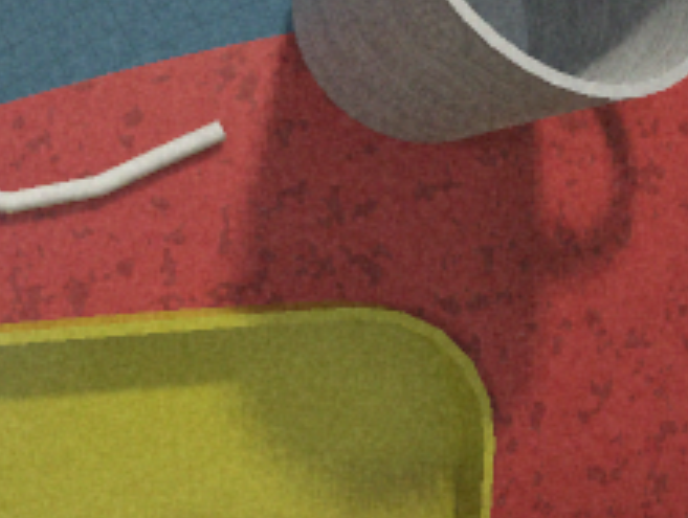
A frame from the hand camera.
The depth of point 10,485 is nine inches.
The tray located at 54,469 sits nine inches from the camera.
In the real scene, point 397,208 and the tray located at 54,469 are separated by six inches, point to point.
The depth of point 670,368 is eleven inches.
Point 397,208 has a depth from the camera of ten inches.
